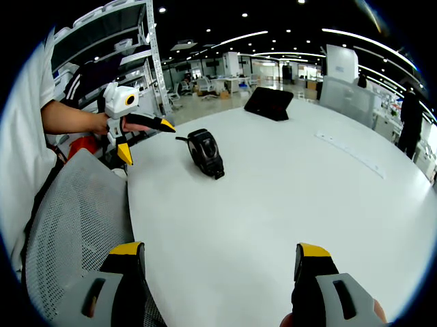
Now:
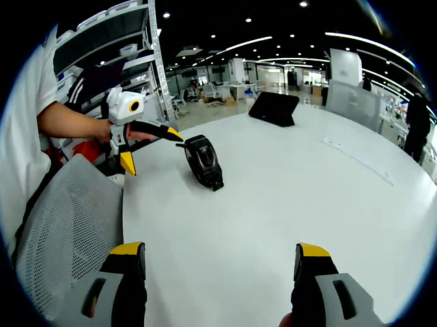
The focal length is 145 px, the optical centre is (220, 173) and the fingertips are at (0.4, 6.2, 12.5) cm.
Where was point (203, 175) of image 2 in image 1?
[206, 165]
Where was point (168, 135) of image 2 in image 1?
[162, 127]
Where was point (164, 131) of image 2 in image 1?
[158, 123]
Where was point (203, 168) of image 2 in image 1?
[206, 159]
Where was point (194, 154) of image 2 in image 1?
[198, 146]
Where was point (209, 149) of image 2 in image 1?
[212, 141]
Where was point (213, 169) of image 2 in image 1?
[215, 160]
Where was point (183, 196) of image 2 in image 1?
[185, 186]
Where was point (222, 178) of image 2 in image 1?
[223, 168]
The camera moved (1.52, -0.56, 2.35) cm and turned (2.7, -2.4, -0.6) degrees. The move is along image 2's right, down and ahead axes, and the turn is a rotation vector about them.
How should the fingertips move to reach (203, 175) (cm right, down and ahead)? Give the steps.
In image 1: (206, 165)
Lens distortion: small
Corrected for the turn = (206, 165) rotated by (-2.7, 2.4, 0.6) degrees = (212, 172)
Shift in x = 212 - 203 = 9 px, too small to triangulate
Depth ~ 25.9 cm
Right of the camera = (x - centre x) * depth / focal length = (203 - 220) * 25.9 / 145 = -3.0 cm
Down from the camera = (y - centre y) * depth / focal length = (175 - 173) * 25.9 / 145 = 0.4 cm
Offset = (right, down, depth) - fingertips = (-3.0, 0.4, 25.9) - (0.4, 6.2, 12.5) = (-3.4, -5.8, 13.4) cm
Would the fingertips close on that exact spot? no
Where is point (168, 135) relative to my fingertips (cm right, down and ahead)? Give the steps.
In image 1: (162, 127)
Lens distortion: small
Corrected for the turn = (162, 127) rotated by (-2.7, 2.4, 0.6) degrees = (170, 135)
Shift in x = 170 - 168 = 2 px, too small to triangulate
Depth ~ 28.8 cm
Right of the camera ~ -11.2 cm
Down from the camera ~ -8.0 cm
Offset = (right, down, depth) - fingertips = (-11.2, -8.0, 28.8) - (0.4, 6.2, 12.5) = (-11.6, -14.2, 16.3) cm
Would the fingertips close on that exact spot? no
